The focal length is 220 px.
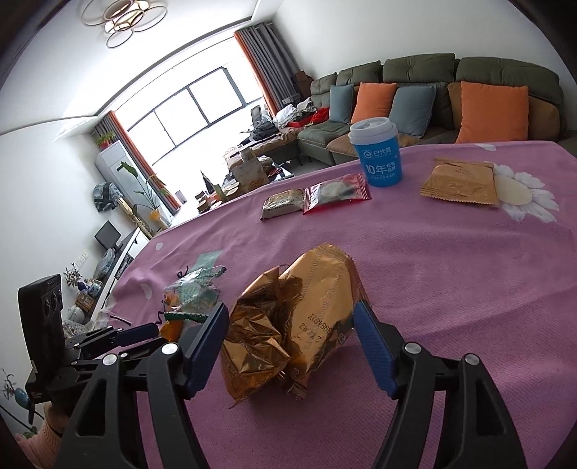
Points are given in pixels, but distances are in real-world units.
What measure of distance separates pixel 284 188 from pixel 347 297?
9.24 inches

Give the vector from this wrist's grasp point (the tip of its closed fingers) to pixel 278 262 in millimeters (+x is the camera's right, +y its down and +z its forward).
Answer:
(-13, -24, 91)

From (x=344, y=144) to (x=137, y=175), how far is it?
3035 millimetres

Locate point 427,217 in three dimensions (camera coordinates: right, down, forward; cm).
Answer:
(12.6, -3.0, 17.6)

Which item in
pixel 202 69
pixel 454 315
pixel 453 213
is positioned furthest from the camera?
pixel 202 69

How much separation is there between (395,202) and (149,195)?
11.914 ft

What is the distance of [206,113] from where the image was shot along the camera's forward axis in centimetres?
392.5

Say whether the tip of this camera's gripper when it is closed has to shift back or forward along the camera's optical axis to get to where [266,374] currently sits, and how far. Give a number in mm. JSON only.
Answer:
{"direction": "back", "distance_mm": 20}

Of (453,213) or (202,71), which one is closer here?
(453,213)

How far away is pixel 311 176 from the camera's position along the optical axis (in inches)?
12.45

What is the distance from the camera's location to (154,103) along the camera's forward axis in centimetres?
311.6

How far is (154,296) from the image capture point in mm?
280

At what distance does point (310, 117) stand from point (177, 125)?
3.378 m

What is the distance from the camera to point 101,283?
1628 millimetres

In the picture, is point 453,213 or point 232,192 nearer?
point 453,213

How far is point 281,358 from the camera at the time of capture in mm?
110

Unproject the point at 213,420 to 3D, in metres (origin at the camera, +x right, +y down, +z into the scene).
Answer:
(-0.057, 0.127, 0.121)

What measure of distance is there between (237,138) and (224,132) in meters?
0.365

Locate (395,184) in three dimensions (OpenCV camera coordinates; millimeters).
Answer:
(123, -77, 234)

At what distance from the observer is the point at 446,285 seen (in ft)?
0.410

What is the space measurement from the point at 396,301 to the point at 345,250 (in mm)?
71

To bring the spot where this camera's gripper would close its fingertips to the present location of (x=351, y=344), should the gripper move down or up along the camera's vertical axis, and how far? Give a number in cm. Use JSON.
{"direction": "down", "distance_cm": 2.5}

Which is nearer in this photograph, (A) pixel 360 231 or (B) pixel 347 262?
(B) pixel 347 262

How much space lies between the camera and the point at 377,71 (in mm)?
1294

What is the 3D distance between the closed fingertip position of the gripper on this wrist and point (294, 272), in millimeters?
28

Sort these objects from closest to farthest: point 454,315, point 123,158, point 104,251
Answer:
point 454,315 → point 104,251 → point 123,158

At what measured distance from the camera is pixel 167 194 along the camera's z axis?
3.225 m
